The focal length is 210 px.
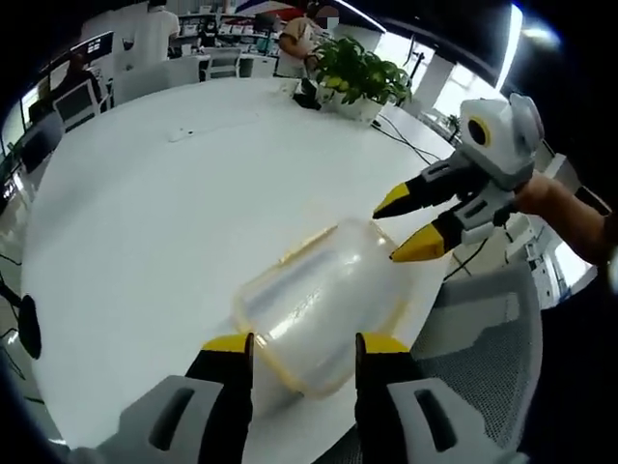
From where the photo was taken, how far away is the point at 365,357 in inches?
2.98

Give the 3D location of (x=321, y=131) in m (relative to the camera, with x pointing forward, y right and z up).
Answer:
(0.517, 0.043, 0.300)

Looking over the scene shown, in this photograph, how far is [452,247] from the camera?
138 mm

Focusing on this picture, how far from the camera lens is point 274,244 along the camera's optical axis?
0.263 metres

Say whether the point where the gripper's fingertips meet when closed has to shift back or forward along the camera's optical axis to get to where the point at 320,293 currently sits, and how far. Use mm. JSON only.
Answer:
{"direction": "forward", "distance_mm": 115}

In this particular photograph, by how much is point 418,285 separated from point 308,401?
23.8cm

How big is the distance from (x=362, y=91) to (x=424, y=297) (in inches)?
26.73

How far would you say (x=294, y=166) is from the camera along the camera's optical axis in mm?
376

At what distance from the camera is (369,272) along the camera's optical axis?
27.8 centimetres

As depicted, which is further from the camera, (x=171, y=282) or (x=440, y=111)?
(x=440, y=111)

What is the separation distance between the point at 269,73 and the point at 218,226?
353.0cm

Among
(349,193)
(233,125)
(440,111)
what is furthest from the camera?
(440,111)

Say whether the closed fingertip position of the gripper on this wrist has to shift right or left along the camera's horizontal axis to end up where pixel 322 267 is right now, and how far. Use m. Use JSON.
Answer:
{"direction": "right", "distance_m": 0.024}

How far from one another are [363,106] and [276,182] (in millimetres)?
535

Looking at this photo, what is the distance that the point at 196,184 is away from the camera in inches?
11.30

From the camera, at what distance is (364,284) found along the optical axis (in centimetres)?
26.3

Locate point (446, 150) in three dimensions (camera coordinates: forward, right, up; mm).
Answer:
(1019, 931, 586)

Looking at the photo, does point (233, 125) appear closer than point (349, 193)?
No

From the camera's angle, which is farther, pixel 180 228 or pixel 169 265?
pixel 180 228

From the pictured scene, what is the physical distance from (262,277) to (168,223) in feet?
0.498

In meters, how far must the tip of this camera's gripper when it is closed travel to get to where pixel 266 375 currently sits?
0.102

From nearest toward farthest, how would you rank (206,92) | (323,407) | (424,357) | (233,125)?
(323,407) < (424,357) < (233,125) < (206,92)

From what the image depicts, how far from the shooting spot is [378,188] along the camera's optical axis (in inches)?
16.35

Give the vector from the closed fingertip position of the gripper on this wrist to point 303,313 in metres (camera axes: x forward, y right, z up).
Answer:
(0.095, 0.000, -0.033)

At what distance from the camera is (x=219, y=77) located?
2.077m

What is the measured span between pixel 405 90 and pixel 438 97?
186.84 inches

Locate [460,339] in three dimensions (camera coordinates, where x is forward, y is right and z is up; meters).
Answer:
(0.202, 0.219, -0.143)
